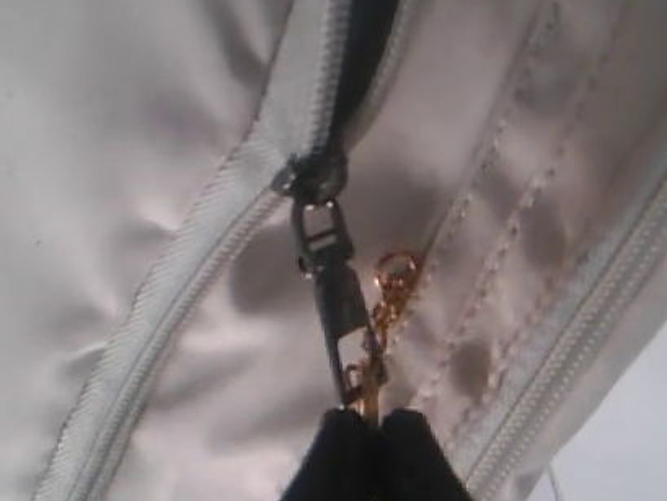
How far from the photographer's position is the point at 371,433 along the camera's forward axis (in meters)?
0.108

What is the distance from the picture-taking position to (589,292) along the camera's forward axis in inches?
5.13

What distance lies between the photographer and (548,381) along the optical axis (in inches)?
5.27

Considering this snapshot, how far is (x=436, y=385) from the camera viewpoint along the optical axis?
144 millimetres

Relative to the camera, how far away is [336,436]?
0.106 m

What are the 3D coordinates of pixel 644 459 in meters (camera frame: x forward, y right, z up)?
(0.273, 0.107, -0.072)

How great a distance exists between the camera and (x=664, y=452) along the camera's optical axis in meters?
0.270

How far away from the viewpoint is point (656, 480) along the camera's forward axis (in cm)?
27.4

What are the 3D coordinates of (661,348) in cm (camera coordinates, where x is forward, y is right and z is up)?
(26.3, 10.8, -3.2)

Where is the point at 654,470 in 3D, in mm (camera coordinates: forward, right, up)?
(273, 110, -76)

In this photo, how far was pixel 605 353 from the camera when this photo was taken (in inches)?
5.29

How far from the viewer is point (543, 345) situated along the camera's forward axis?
0.133 meters
